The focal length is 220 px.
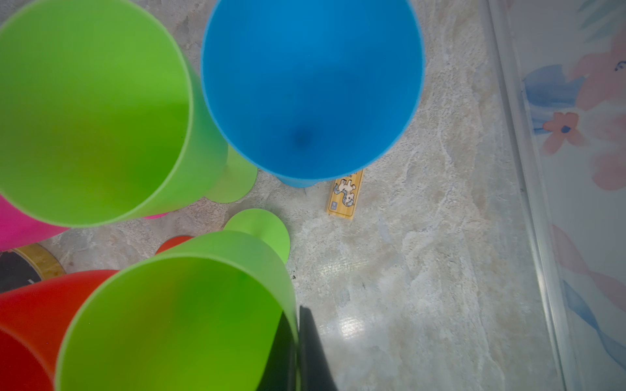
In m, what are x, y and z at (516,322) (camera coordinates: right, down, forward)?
(0.248, 0.133, 0.245)

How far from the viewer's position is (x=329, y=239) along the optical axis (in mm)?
247

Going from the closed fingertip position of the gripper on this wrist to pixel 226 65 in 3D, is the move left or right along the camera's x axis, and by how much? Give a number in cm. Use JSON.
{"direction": "left", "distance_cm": 2.9}

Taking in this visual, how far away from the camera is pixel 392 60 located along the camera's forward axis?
9.5cm

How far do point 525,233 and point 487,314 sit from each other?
3.76 inches

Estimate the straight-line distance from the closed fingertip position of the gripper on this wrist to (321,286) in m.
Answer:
0.16

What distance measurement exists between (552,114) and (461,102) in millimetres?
130

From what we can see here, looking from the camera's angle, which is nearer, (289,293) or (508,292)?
(289,293)

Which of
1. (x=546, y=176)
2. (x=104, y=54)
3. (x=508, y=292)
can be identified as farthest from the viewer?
(x=546, y=176)

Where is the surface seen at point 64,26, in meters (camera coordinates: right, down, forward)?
(-0.094, -0.065, 0.089)

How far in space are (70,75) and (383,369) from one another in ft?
1.13

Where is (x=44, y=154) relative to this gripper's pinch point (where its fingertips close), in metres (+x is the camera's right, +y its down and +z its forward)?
(-0.111, -0.068, 0.003)

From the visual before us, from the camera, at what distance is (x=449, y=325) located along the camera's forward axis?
0.807 ft

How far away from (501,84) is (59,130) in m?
0.39

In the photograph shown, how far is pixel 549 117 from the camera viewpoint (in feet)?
0.89

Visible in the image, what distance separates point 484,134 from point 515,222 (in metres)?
0.10

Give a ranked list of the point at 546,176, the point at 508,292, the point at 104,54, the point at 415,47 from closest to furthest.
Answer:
1. the point at 415,47
2. the point at 104,54
3. the point at 508,292
4. the point at 546,176

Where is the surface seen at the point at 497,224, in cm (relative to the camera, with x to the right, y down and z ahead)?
(22.6, 3.1, 24.6)

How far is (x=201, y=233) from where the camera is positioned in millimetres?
248

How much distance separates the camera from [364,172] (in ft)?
0.81

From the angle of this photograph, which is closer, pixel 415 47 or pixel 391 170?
pixel 415 47

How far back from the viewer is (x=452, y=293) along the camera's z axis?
24.6cm

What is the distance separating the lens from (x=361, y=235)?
24.7 centimetres

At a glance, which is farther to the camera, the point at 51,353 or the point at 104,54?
the point at 104,54

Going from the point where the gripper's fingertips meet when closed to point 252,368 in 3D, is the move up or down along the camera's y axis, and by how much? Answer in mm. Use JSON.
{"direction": "down", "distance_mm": 34}

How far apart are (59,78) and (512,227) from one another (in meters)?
0.39

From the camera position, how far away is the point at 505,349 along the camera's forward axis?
0.805 feet
